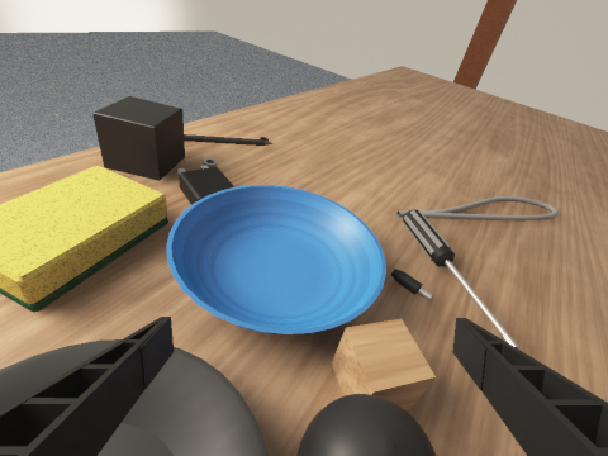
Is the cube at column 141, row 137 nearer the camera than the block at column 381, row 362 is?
no
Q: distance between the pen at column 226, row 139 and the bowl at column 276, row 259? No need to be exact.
203mm
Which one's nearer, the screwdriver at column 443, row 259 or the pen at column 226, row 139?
the screwdriver
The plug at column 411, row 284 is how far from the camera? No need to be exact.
251mm
